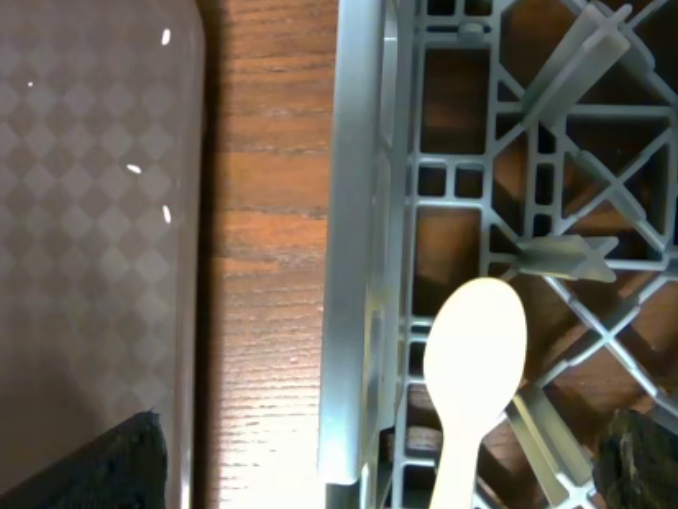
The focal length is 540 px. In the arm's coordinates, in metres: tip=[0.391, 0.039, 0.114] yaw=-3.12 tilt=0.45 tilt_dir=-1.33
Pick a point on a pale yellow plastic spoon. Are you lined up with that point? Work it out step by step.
Pale yellow plastic spoon: pixel (476, 337)
Going straight down, the gripper lands at: (400, 376)
Error right in the picture: about 0.024 m
Error up in the picture: about 0.011 m
Picture right, in the arm's axes = (cos(yaw), sin(yaw)) = (cos(-3.12), sin(-3.12)) = (-1.000, -0.022)
Picture up, in the arm's axes = (-sin(yaw), cos(yaw)) = (0.022, -1.000)
Move = error right * picture right + error up * picture up = 0.024 * (-1.000, -0.022) + 0.011 * (0.022, -1.000) = (-0.024, -0.012) m
Target = tip + move = (0.391, 0.039) + (-0.024, -0.012) = (0.367, 0.027) m
Distance to move = sqrt((-0.024)^2 + (-0.012)^2) = 0.027 m
Lined up (within 0.02 m)? 0.027 >= 0.02, so no
